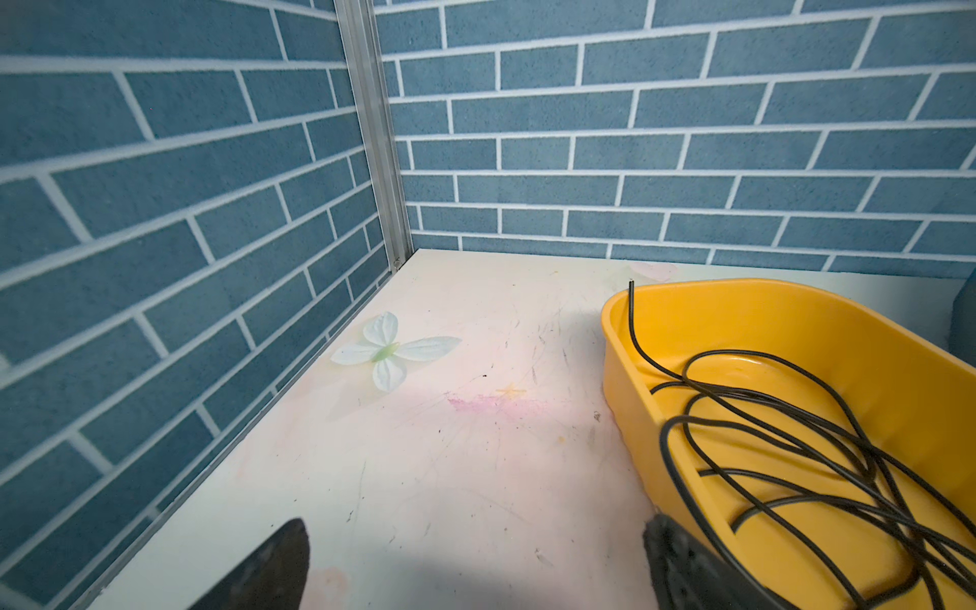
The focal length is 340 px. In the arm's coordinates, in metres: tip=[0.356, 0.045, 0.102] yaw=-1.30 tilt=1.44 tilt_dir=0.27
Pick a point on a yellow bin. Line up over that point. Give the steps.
Yellow bin: pixel (876, 359)
Where the gripper would land: below the image
Error right in the image: about 0.253 m
Error up in the image: about 0.115 m
Image right, in the arm's axes = (cos(yaw), sin(yaw)) = (cos(-1.30), sin(-1.30)) = (0.267, -0.964)
Image up, in the arm's axes = (-sin(yaw), cos(yaw)) = (0.964, 0.267)
Move = error right * image right + error up * image up = 0.253 * (0.267, -0.964) + 0.115 * (0.964, 0.267) = (0.178, -0.213) m
Goal = tip + move = (0.356, 0.045) + (0.178, -0.213) = (0.534, -0.168) m
Length of the move = sqrt(0.178^2 + (-0.213)^2) = 0.278 m
Already lined up (within 0.02 m)? 0.278 >= 0.02, so no
